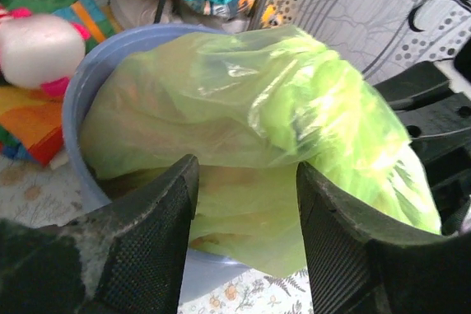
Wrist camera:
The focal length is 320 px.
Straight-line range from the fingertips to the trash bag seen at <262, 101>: 0.03m.
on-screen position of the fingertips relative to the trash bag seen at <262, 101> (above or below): Below.
